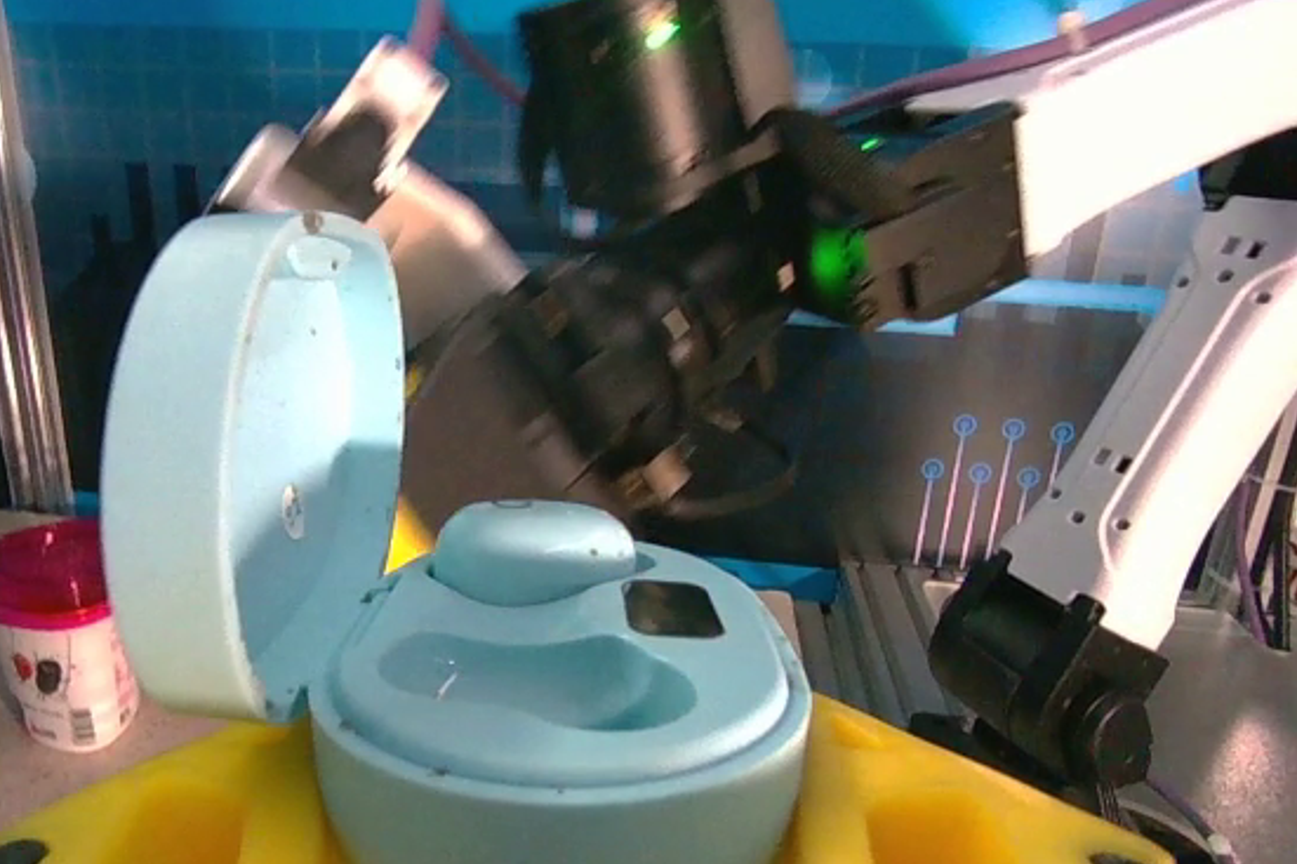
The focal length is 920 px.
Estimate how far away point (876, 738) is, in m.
0.078
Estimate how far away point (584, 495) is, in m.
0.206
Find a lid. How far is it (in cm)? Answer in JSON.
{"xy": [210, 545], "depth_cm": 6.5}
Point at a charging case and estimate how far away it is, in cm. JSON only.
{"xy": [650, 792], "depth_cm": 6.2}
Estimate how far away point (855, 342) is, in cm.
70.6
